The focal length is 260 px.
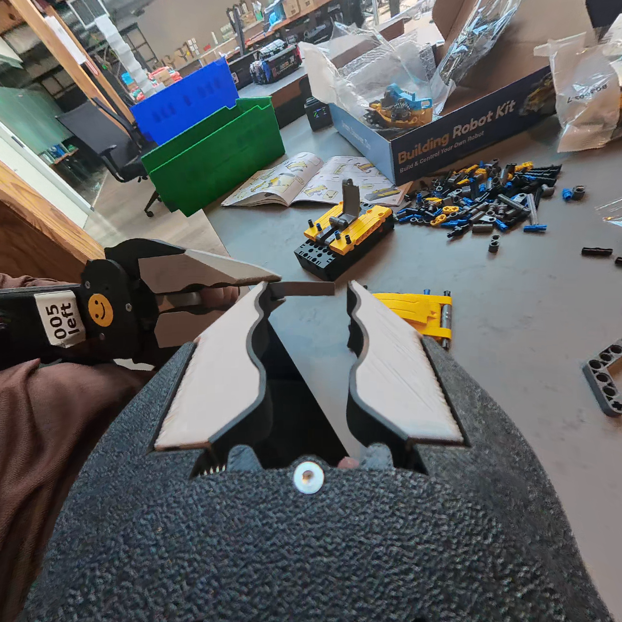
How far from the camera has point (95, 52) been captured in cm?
436.2

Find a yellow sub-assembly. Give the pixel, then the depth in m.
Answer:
[417, 313], 0.208 m

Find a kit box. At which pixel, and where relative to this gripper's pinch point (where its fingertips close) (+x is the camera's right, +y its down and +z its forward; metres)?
[454, 134], offset (0.174, -0.198, 0.162)

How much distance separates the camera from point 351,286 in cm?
13.2

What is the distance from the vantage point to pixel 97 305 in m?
0.20

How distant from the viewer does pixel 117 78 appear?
4398 millimetres

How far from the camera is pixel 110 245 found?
118.63 inches

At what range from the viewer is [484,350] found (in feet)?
0.62

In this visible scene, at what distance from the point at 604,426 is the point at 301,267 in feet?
0.90

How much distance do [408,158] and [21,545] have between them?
0.47 meters

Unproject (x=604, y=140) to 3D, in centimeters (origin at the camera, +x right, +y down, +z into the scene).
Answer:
(29.5, -17.1, 26.2)

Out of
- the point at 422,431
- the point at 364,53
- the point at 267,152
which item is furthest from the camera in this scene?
the point at 267,152

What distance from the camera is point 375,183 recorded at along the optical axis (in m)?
0.38

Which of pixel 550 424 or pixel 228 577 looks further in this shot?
pixel 550 424

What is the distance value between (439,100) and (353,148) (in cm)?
15.0

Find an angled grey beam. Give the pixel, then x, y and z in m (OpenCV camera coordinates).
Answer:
[605, 377], at (0.169, 0.038, 0.149)

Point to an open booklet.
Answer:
(303, 185)

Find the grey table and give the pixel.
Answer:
[504, 303]

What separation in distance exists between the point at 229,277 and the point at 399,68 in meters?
0.43

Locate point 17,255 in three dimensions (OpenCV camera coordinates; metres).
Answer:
(-0.752, -0.141, 0.667)

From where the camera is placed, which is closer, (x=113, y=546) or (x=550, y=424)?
(x=113, y=546)

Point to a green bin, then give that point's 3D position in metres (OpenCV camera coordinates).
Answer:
(215,168), at (-0.193, -0.288, 0.528)

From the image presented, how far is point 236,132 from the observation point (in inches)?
20.11
